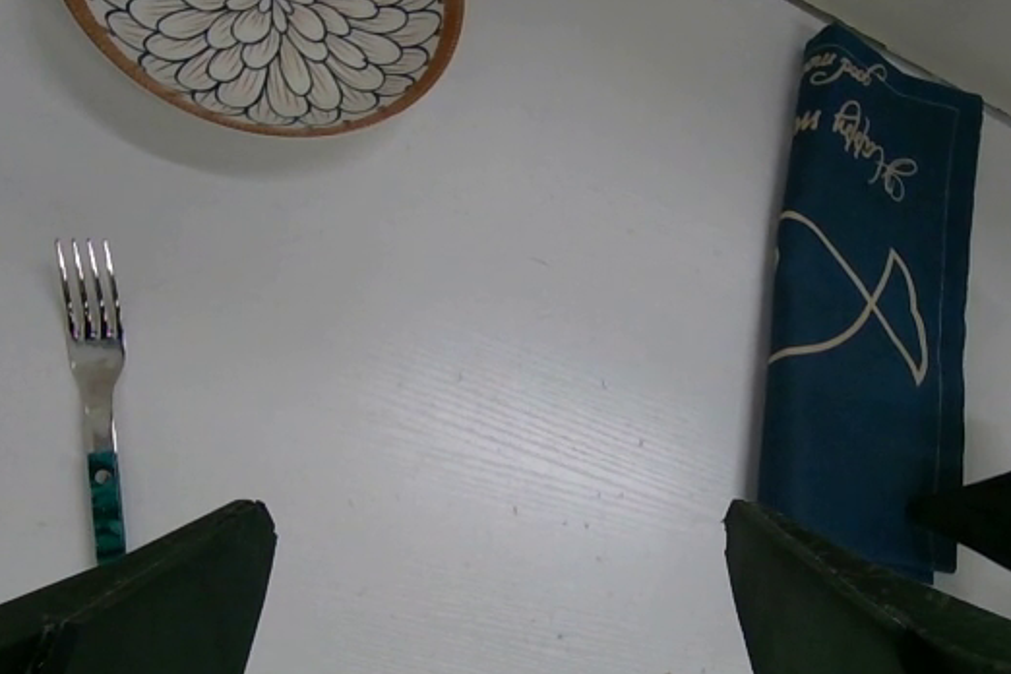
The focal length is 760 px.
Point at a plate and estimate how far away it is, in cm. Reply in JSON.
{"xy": [274, 45], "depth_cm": 40.6}
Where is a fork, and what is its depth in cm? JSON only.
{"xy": [91, 305], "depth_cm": 35.9}
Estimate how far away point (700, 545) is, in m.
0.453
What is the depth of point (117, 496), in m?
0.346
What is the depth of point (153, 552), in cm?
11.2
